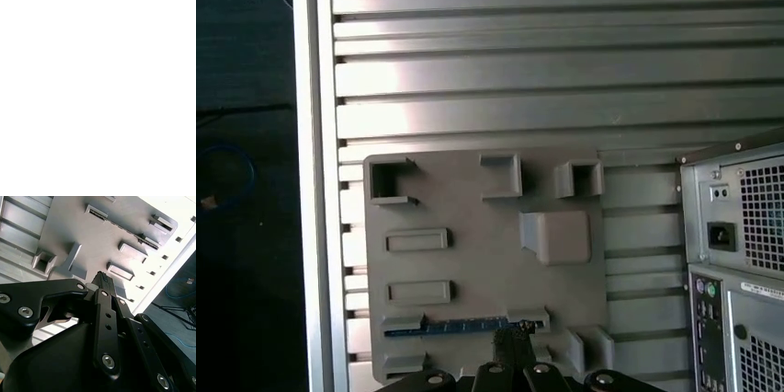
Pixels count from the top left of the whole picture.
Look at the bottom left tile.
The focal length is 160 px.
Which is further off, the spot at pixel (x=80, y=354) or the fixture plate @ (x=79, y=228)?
the fixture plate @ (x=79, y=228)
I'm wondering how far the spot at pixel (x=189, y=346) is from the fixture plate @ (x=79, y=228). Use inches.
approximately 72.4 in
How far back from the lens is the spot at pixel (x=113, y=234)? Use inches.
approximately 11.8 in
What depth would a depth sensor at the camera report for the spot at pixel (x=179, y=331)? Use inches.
approximately 62.7 in
